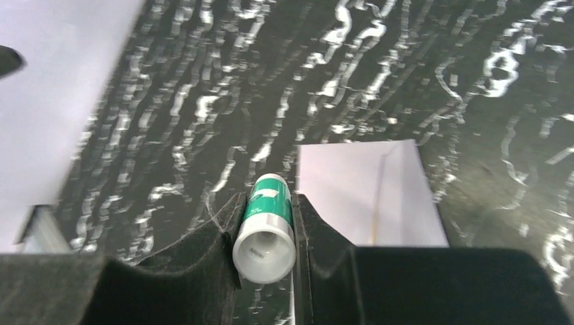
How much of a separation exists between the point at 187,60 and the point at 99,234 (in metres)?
0.328

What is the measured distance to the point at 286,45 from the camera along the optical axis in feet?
1.315

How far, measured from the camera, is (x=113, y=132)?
0.563 m

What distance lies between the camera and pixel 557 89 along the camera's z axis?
25.9 centimetres

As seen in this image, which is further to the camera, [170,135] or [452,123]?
[170,135]

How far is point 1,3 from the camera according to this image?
18.70 inches

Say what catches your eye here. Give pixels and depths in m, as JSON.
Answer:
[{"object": "green-and-white glue stick", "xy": [267, 219], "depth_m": 0.111}]

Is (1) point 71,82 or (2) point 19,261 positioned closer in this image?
(2) point 19,261

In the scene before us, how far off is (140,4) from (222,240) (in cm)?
62.5

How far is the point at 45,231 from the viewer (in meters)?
0.638

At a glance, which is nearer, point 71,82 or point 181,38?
point 181,38

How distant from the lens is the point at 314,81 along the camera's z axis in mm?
374

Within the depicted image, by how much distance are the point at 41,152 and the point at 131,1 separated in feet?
1.093

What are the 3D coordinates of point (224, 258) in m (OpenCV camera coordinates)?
(-0.018, 0.028, 0.093)

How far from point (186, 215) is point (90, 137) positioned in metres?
0.299

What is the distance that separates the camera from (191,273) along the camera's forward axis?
0.060 metres

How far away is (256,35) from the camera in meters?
0.427

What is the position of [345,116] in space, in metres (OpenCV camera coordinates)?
(0.063, -0.049, 0.348)
